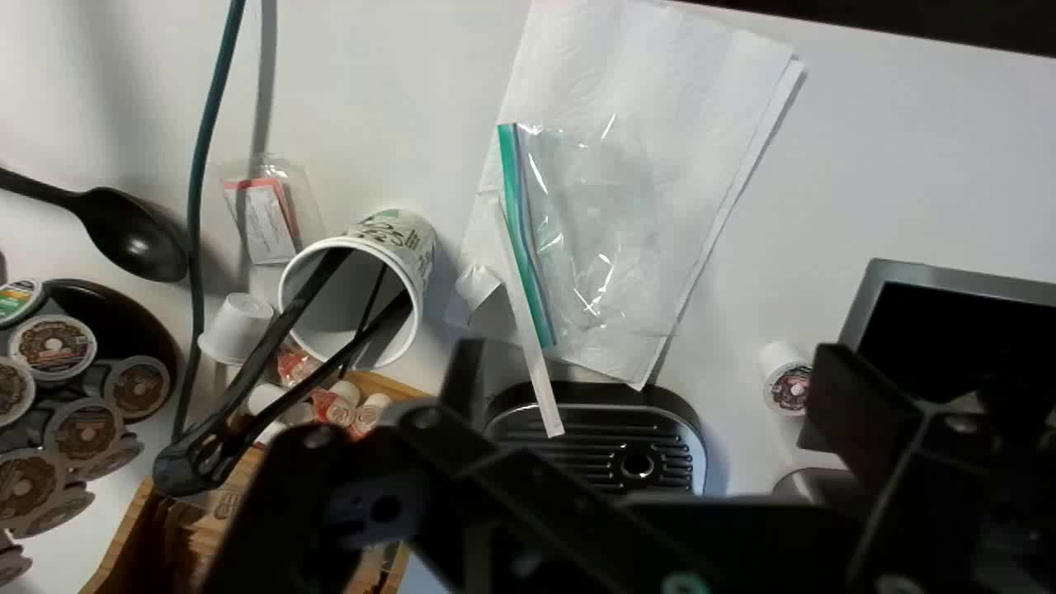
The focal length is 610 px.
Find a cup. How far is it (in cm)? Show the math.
Position in the image: (228, 341)
Edge pixels: (214, 360), (257, 298)
Span in pixels = √((257 - 214)² + (360 - 298)²) = 75 px
Real span ≈ 5.9 cm
Distance = focal length × real span / span in pixels = 610 × 5.9 / 75 = 48.0 cm
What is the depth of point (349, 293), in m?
0.44
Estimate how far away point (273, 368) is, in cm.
52.1
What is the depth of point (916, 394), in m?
0.51
